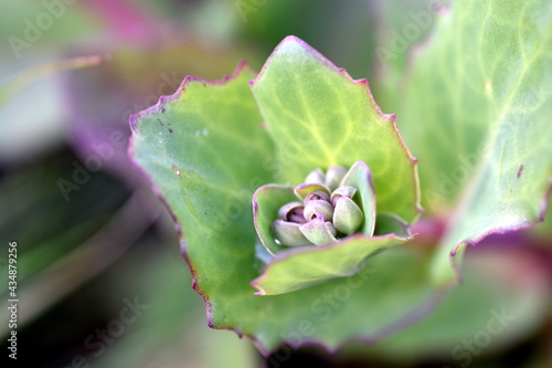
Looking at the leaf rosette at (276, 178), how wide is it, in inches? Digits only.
2.1
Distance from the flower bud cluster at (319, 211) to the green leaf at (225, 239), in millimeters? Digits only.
18
